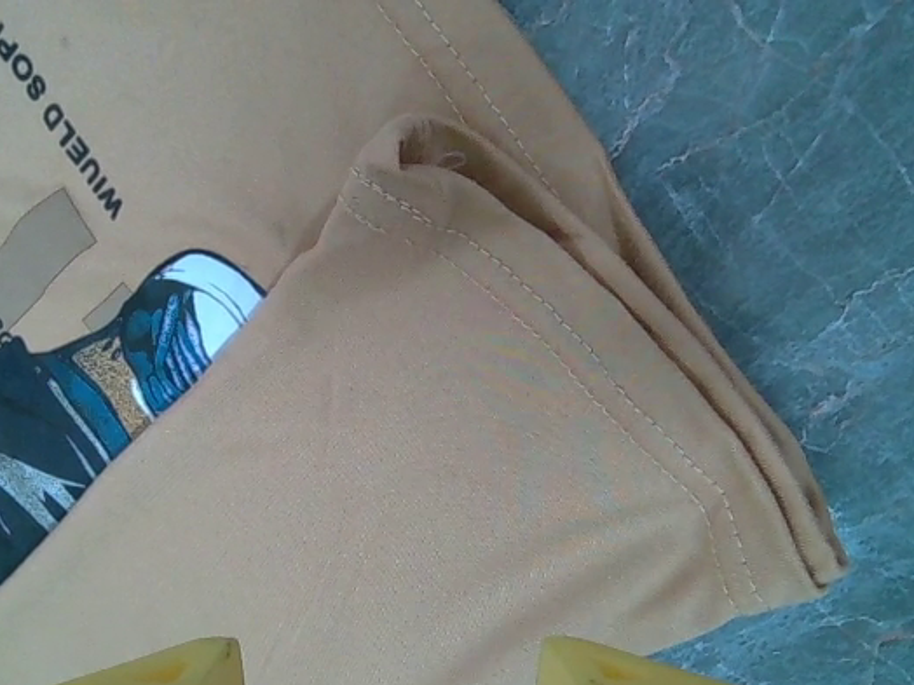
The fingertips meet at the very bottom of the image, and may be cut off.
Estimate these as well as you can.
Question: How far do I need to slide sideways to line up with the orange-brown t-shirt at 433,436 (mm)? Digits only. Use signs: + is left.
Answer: -10

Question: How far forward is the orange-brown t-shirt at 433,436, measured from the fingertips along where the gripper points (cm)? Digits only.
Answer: 7.4

